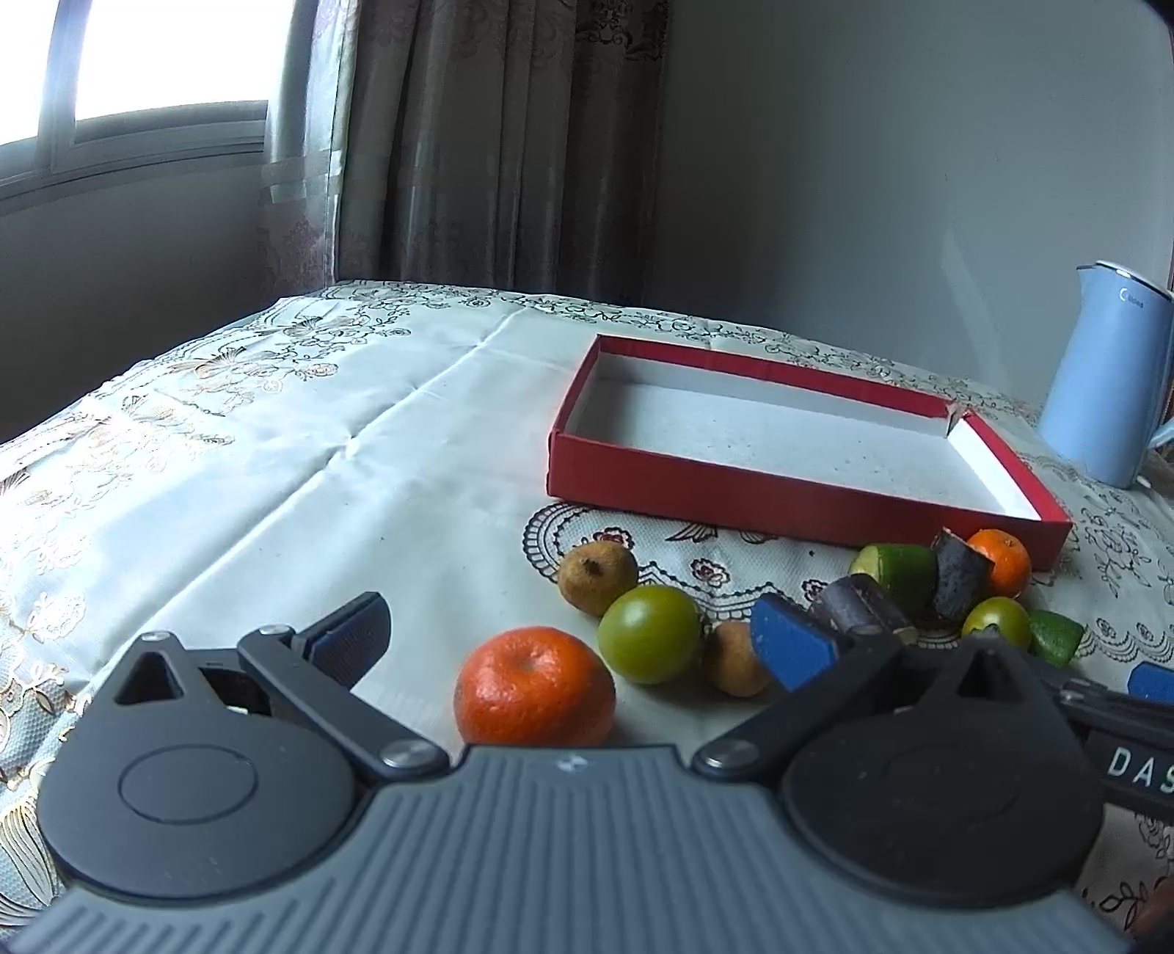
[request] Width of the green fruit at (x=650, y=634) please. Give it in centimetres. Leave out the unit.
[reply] 3.3
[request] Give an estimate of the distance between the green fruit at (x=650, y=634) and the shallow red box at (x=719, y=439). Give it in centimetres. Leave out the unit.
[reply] 20.3
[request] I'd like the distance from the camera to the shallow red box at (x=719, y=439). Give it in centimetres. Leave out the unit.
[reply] 34.0
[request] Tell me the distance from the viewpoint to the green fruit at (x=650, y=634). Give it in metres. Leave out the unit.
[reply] 0.161
